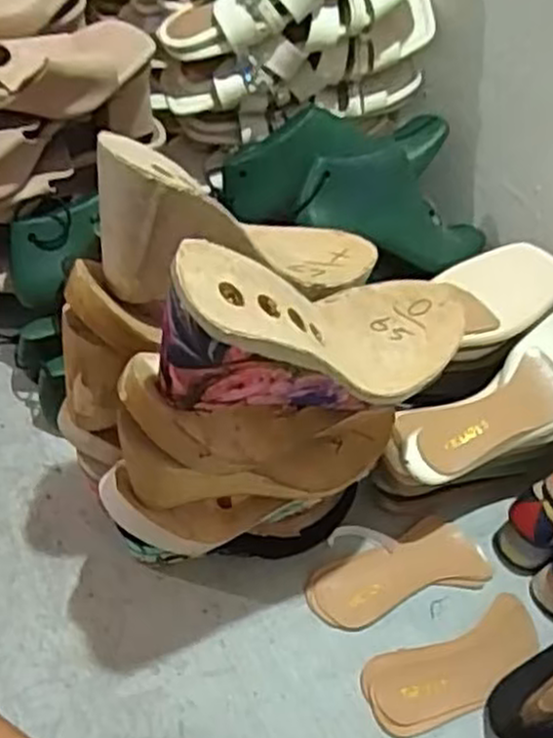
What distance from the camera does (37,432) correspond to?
704mm

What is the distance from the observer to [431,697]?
594mm

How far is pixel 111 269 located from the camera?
48.7 centimetres

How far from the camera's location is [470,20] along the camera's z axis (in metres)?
0.81

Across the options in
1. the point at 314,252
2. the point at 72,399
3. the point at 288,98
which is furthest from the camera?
the point at 288,98

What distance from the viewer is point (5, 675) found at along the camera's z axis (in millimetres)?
549

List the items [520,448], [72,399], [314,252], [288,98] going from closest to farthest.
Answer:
[72,399], [314,252], [520,448], [288,98]

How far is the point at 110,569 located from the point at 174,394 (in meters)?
0.26

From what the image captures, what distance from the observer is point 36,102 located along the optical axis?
639mm

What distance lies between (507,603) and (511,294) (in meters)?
0.28

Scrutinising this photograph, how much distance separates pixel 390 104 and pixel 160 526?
20.87 inches

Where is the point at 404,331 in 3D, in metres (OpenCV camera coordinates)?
(0.084, -0.019, 0.547)

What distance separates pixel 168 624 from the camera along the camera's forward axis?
0.60m

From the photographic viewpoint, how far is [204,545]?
554 mm

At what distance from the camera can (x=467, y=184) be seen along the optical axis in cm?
89.0

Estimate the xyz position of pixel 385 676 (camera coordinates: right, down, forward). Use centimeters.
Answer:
(9.3, 25.7, 60.2)

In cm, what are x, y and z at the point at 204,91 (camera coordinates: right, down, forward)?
(-7.2, -24.3, 76.5)

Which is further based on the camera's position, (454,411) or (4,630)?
(454,411)

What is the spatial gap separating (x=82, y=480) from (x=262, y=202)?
12.10 inches

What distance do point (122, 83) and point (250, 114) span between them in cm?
16.2

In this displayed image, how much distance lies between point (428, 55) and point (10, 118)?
0.42 m

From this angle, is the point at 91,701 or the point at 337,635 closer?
the point at 91,701

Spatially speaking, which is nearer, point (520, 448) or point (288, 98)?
point (520, 448)
